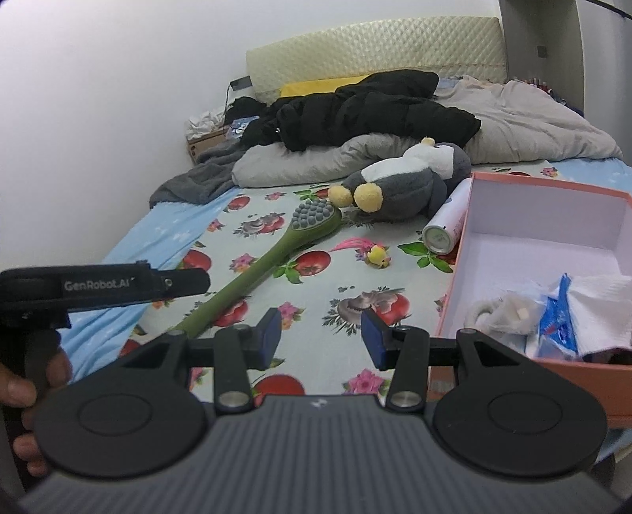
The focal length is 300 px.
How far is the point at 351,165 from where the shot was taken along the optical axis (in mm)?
746

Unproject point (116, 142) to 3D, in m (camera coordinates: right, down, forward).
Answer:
(-1.136, -0.578, 1.271)

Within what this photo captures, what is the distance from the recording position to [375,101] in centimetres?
70.4

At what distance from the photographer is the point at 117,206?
52.23 inches

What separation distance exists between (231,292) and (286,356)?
0.161m

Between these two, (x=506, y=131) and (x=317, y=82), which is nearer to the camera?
(x=506, y=131)

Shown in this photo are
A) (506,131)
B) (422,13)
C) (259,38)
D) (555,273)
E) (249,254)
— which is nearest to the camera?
(555,273)

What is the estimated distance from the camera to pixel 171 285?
0.160 meters

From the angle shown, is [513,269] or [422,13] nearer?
[513,269]

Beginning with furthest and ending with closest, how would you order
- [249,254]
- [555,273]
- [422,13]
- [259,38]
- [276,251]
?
[259,38] > [422,13] > [249,254] > [276,251] > [555,273]

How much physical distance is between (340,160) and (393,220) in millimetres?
276

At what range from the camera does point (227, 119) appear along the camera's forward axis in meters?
1.839

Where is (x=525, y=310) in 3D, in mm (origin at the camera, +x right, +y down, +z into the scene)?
(245, 76, 282)

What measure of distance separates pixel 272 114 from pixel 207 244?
2.338ft

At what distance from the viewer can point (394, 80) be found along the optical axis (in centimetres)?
87.3

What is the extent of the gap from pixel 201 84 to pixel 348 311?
2056mm

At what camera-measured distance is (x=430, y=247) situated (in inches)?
18.51

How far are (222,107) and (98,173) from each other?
105.2 cm

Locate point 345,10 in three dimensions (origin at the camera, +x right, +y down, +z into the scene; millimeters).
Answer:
(170, -1603, 1510)

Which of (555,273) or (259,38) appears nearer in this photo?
(555,273)

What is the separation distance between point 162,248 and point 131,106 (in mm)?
1249

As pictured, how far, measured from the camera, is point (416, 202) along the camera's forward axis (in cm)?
49.4

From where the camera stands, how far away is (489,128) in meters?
0.640
